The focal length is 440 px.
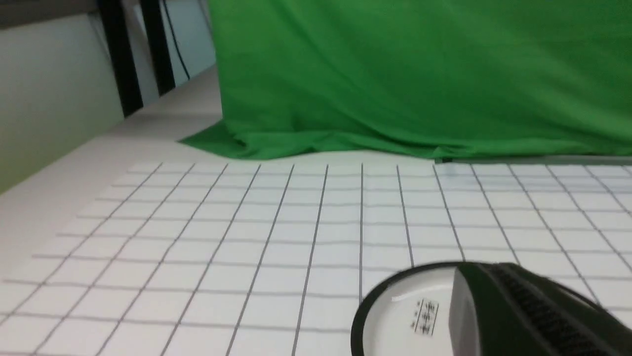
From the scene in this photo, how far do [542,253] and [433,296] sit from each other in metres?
0.14

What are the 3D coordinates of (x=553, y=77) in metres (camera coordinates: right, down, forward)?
(0.312, -0.140, 0.594)

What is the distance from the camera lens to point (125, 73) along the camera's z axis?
116.3 centimetres

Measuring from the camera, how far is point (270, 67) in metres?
0.66

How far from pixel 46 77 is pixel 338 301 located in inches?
31.89

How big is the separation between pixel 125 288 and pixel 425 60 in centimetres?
46.1

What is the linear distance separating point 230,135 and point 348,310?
1.448ft

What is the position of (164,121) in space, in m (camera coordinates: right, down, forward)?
(-0.286, -0.115, 0.835)

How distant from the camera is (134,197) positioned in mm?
558

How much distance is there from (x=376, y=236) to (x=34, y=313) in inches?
12.28

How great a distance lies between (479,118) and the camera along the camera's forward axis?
2.062ft

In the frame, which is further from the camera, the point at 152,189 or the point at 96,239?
the point at 152,189

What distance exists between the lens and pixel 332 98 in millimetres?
655

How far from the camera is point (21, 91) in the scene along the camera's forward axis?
817 mm

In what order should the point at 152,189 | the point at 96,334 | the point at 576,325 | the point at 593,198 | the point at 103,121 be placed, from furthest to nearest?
the point at 103,121, the point at 152,189, the point at 593,198, the point at 96,334, the point at 576,325

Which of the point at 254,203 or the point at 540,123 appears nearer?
the point at 254,203

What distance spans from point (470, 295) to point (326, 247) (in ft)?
1.13

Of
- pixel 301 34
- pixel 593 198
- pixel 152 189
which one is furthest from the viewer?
pixel 301 34

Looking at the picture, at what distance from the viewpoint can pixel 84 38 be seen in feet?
3.32

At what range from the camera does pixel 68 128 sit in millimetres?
938

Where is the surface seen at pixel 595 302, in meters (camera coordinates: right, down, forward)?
(0.225, 0.097, 0.362)

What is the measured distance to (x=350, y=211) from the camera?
506 mm

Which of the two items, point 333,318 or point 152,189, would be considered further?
point 152,189
